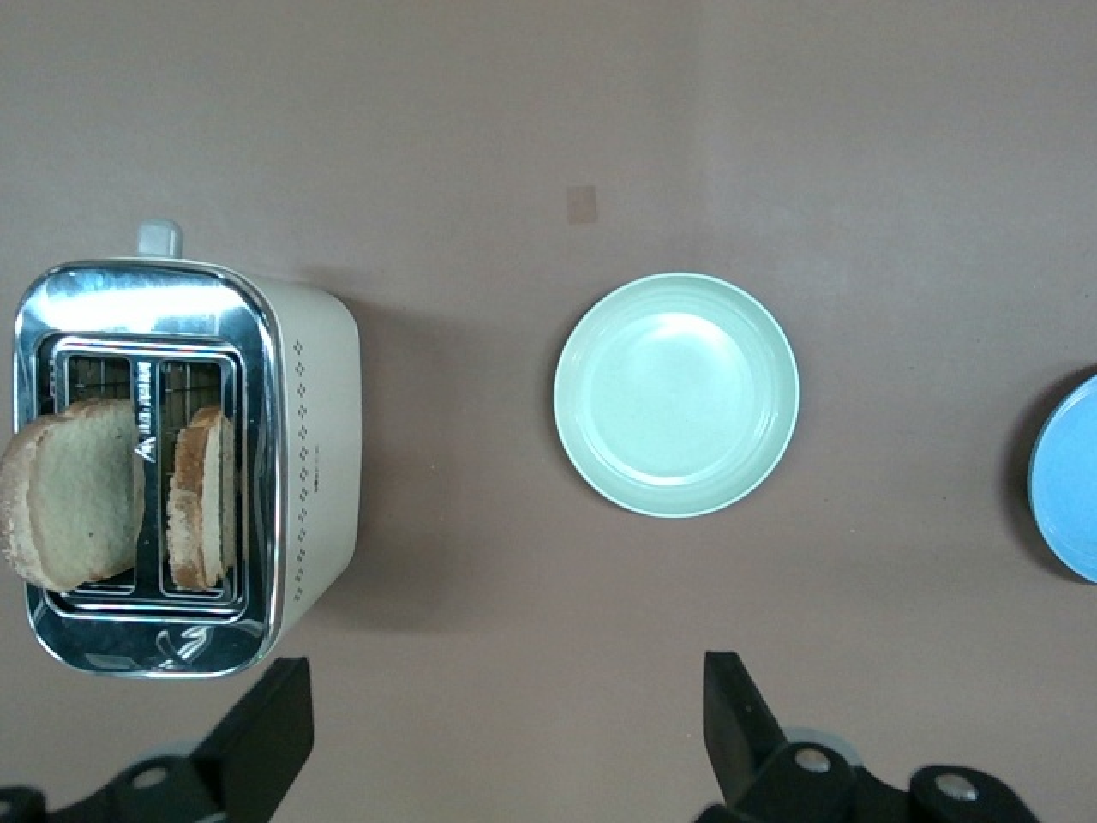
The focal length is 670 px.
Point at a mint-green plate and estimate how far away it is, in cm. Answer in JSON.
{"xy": [676, 395], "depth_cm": 55.1}
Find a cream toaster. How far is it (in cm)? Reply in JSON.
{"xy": [307, 444], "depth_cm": 42.0}
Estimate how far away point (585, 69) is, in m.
0.529
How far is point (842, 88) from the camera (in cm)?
53.4
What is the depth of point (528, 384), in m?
0.556
